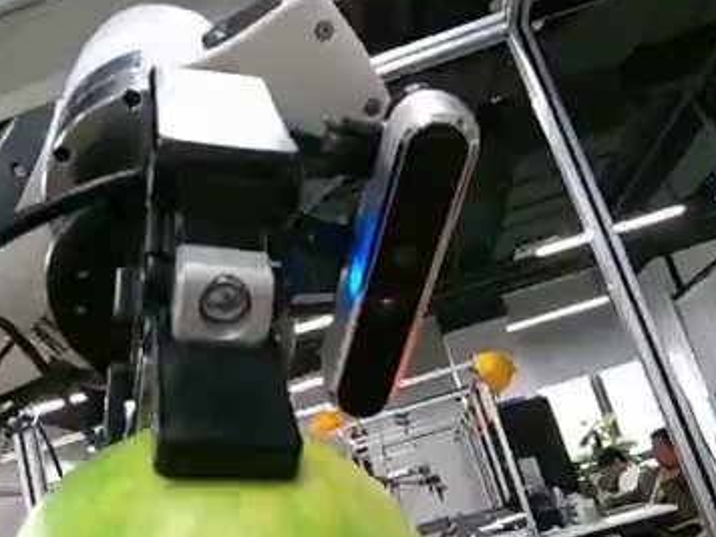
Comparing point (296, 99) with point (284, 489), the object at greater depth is point (296, 99).
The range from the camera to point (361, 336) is 23 centimetres.
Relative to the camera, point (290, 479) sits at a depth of 11 centimetres.
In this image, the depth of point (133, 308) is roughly 23 centimetres.
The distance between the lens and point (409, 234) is 22 centimetres.
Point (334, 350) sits 23 centimetres from the camera.
